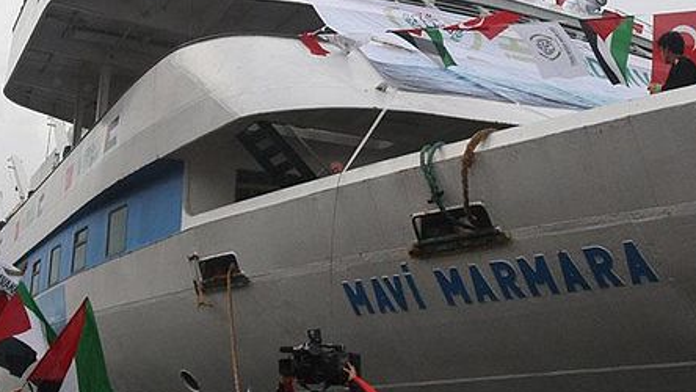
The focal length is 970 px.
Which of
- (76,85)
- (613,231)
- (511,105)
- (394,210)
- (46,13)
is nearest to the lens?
(613,231)

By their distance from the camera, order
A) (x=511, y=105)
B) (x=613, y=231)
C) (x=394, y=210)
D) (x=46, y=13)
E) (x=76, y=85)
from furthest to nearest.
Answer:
(x=76, y=85)
(x=46, y=13)
(x=511, y=105)
(x=394, y=210)
(x=613, y=231)

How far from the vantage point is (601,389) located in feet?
23.0

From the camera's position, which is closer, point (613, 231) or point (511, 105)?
point (613, 231)

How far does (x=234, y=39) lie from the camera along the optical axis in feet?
32.2

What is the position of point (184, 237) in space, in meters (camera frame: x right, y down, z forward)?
(-1.73, 0.43, 10.13)

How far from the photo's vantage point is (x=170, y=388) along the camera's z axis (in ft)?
36.7

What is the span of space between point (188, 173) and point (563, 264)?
16.2 feet

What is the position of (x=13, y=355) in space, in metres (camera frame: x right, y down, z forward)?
(-2.94, 1.40, 8.39)

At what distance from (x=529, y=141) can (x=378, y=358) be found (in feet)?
7.98

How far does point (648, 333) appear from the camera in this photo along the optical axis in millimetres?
6587

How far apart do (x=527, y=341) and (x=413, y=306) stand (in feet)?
3.29

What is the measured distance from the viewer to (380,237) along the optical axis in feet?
25.8

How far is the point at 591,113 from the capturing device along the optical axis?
671cm

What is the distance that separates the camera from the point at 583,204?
6.62 meters

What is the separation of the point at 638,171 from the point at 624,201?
0.22m

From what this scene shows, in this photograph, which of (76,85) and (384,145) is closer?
(384,145)

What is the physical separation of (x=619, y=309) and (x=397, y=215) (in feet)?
6.23

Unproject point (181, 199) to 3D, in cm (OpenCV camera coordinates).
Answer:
(-181, 4, 1045)

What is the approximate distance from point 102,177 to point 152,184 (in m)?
1.32

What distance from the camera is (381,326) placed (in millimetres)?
8071

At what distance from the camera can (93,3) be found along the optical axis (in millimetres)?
12932
